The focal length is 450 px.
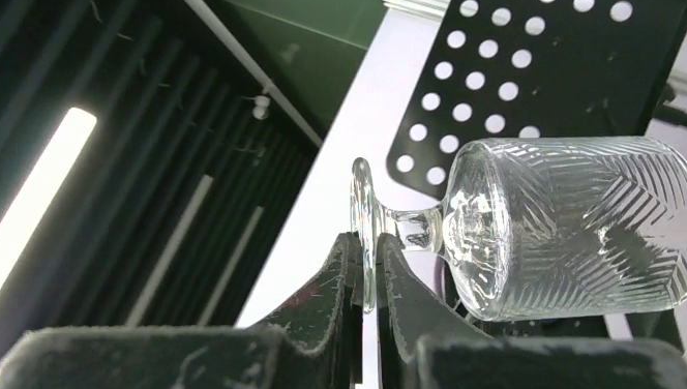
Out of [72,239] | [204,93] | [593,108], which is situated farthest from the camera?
[204,93]

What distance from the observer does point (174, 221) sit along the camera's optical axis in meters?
2.363

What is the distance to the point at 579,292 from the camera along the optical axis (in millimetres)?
143

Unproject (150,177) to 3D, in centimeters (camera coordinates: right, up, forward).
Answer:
(-86.2, 7.9, 208.6)

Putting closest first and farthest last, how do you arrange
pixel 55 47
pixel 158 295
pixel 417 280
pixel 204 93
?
pixel 417 280 < pixel 55 47 < pixel 204 93 < pixel 158 295

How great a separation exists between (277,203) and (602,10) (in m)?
2.789

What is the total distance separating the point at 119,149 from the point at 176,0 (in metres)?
0.629

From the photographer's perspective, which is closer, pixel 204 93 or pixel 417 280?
pixel 417 280

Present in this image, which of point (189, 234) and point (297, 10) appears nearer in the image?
point (297, 10)

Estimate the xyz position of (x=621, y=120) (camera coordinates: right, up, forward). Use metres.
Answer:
(0.311, 0.083, 0.471)

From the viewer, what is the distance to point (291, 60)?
214.3cm

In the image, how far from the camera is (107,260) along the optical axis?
2040mm

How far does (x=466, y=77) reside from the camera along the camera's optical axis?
539 millimetres

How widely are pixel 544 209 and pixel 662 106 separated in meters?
0.471

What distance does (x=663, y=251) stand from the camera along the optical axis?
13.3 cm

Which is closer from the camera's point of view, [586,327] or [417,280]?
[417,280]

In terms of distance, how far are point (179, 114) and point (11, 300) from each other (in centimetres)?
95.8

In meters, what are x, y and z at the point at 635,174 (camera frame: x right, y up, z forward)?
(0.096, 0.006, 0.138)

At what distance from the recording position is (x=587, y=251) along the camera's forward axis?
0.138m

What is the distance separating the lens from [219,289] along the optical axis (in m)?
2.972

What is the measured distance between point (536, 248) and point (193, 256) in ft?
8.670

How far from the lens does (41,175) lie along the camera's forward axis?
5.283 ft

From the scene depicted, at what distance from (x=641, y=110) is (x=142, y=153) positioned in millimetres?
1895
